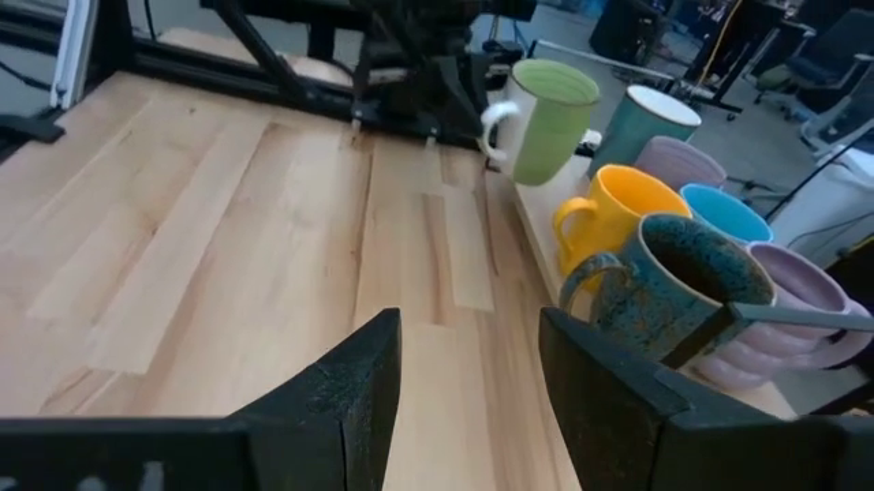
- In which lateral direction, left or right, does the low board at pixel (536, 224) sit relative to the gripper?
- right
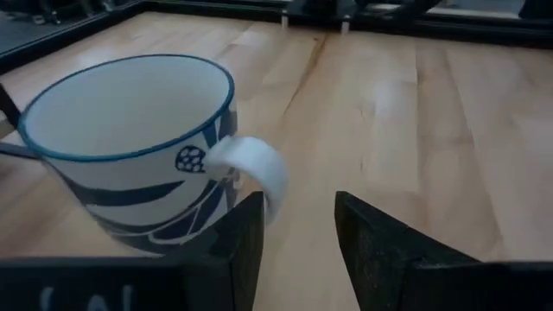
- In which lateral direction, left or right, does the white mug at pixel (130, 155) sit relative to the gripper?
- left
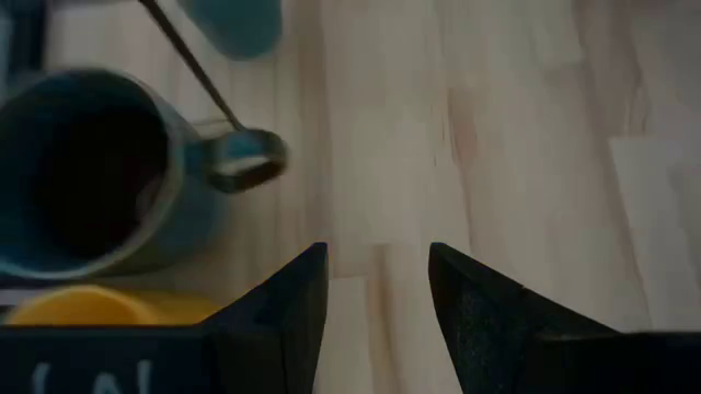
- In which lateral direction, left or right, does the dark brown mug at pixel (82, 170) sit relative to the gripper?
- left
